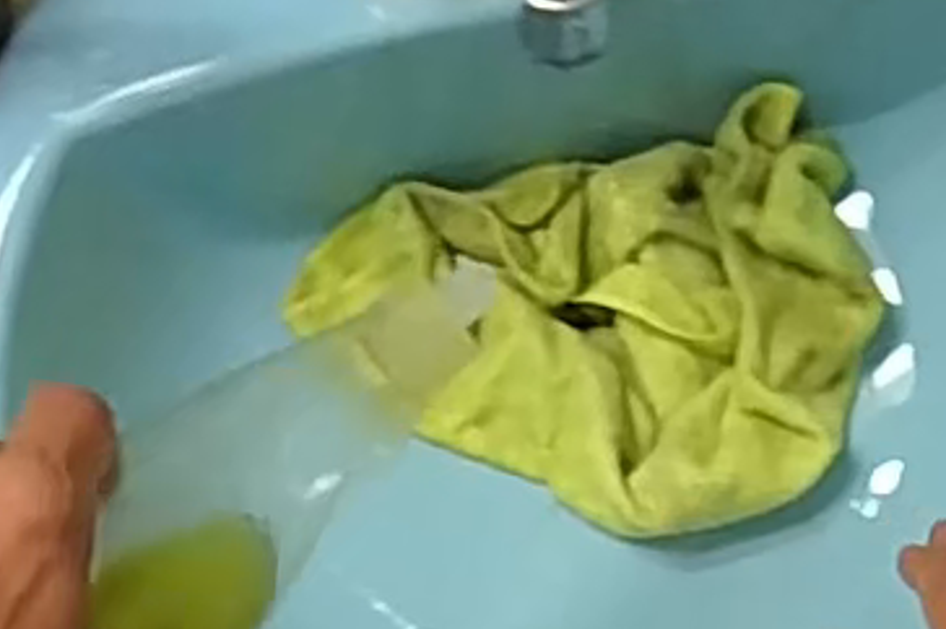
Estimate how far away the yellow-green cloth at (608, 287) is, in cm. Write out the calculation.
Edges: (289, 330), (851, 174)
Actual size ≈ 23.6 cm
Size in pixels = sqrt((851 - 289)^2 + (330 - 174)^2) = 583 px
Focal length ≈ 1590 px
Depth = focal length * actual size / size in pixels = 1590 * 23.6 / 583 = 64.4 cm
